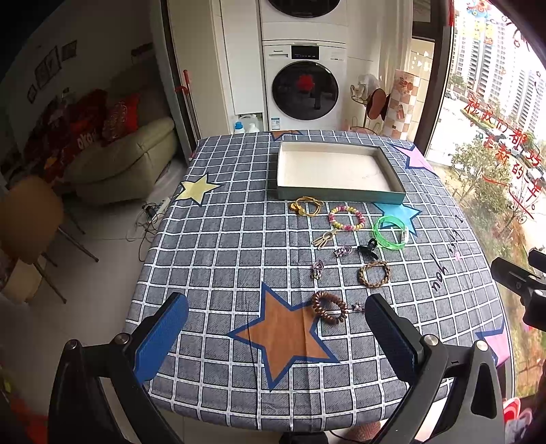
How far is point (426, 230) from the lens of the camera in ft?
1.23

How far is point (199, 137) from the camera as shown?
1216mm

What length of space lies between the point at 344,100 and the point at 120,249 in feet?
6.22

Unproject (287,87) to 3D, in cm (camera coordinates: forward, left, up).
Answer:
(126.8, -8.9, 106.5)

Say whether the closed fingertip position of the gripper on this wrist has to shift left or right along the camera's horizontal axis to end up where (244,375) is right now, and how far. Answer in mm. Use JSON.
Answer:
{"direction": "left", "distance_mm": 42}

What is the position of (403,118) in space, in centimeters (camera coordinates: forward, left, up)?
(96.5, -77.7, 70.1)

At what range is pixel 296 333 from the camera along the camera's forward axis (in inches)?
10.90

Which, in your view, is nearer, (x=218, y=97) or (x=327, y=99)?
(x=218, y=97)

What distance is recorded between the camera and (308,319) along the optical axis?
288 mm

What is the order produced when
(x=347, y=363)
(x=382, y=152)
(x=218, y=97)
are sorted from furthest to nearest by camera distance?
(x=218, y=97), (x=382, y=152), (x=347, y=363)

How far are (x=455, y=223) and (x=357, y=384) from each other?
17.07 inches

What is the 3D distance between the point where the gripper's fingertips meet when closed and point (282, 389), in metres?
0.20

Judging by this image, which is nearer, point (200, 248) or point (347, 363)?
point (347, 363)

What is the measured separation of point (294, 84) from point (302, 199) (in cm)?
129.8

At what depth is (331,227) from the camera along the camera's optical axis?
0.39 meters

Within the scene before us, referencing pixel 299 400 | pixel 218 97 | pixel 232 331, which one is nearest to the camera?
pixel 299 400

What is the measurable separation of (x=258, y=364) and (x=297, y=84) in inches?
63.53

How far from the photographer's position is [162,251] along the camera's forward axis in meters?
0.38

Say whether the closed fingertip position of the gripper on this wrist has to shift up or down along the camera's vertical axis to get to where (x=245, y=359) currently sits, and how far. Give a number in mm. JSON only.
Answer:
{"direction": "down", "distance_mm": 142}

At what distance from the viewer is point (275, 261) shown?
35.1cm

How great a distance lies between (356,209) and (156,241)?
422 millimetres

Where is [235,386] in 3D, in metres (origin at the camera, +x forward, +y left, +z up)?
(0.231, 0.055, -0.211)

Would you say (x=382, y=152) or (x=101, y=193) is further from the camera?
(x=101, y=193)

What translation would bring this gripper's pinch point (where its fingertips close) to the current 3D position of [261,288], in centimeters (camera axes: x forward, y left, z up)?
(19.3, 2.2, -5.1)

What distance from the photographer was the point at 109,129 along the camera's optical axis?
1.12m

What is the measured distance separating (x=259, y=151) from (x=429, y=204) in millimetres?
489

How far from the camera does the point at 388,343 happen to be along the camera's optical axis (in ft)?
0.25
